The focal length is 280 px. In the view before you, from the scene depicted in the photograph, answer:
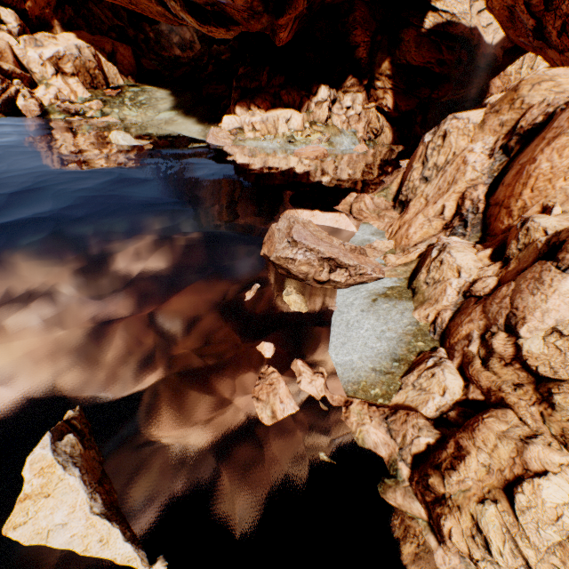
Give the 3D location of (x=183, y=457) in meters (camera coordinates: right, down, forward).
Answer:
(-2.39, 4.10, 6.75)

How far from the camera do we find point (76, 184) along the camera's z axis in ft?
64.6

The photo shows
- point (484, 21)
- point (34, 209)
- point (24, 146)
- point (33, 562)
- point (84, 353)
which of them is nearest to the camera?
point (33, 562)

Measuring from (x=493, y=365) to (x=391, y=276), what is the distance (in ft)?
20.2

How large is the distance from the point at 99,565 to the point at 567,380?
9.65 m

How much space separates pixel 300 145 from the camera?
36375 mm

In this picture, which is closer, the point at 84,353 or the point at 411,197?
the point at 84,353

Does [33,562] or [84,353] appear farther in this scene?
[84,353]

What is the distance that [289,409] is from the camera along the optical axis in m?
7.88

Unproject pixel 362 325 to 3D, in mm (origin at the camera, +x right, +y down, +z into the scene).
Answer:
(2878, 1529, 10523)

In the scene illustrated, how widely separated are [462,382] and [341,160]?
100ft

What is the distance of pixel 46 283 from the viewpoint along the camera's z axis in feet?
36.8

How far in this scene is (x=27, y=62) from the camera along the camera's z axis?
38.4 m

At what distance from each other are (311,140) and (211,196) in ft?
75.2

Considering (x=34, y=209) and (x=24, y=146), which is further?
(x=24, y=146)

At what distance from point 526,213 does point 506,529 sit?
30.2 feet

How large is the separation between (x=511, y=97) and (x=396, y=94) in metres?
34.2

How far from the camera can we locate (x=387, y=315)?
423 inches

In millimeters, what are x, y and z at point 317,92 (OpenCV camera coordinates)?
(4490, -25801, 38312)

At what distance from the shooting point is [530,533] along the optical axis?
4746mm

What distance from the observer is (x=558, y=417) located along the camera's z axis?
5559 mm

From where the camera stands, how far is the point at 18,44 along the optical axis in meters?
37.9

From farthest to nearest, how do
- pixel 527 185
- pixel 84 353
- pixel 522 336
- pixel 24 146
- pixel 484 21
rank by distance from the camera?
pixel 484 21
pixel 24 146
pixel 527 185
pixel 84 353
pixel 522 336
